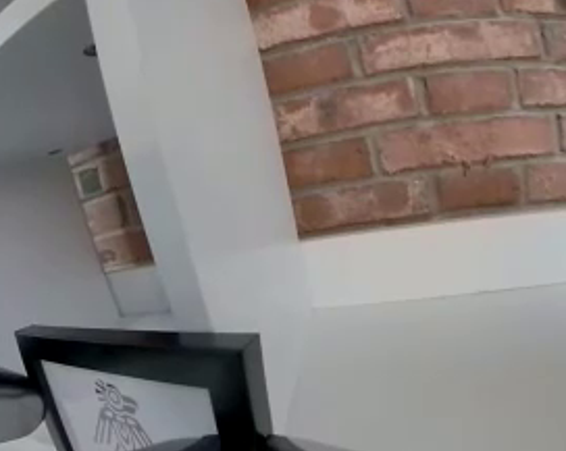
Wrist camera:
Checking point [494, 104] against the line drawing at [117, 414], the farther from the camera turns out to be point [494, 104].
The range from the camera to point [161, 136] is 9.7 centimeters.
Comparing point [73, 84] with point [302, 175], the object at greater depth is point [302, 175].
